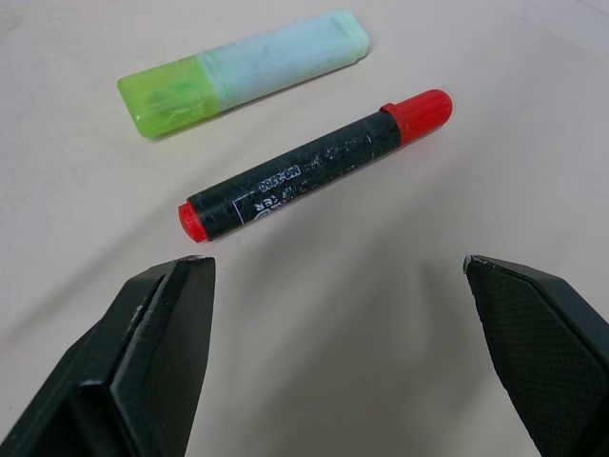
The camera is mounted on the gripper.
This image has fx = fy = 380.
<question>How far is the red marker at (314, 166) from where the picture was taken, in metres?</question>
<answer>approx. 0.139 metres</answer>
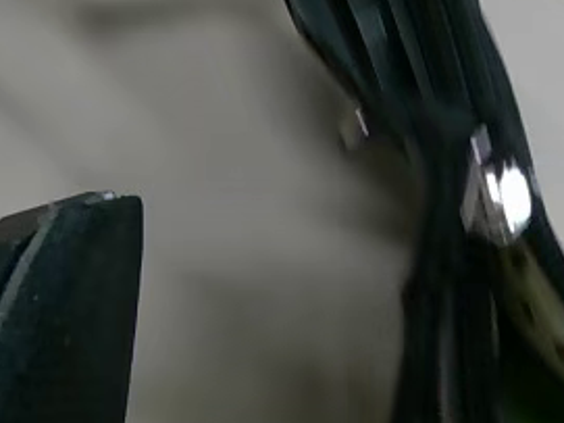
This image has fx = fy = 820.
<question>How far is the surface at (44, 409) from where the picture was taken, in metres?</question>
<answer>approx. 0.072 metres</answer>
